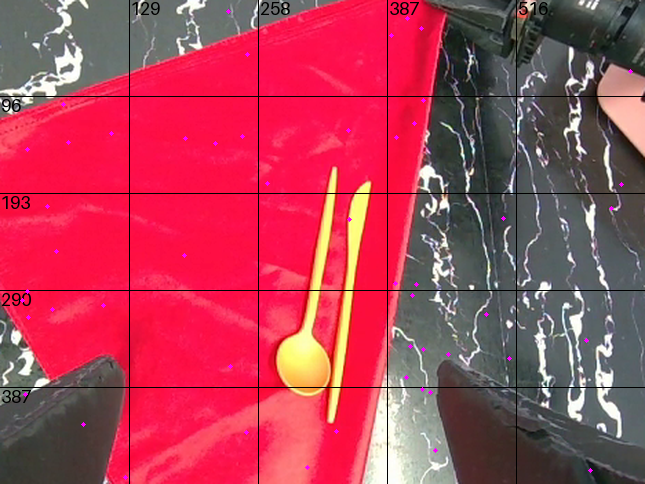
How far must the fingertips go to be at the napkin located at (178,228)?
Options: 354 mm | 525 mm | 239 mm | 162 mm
239 mm

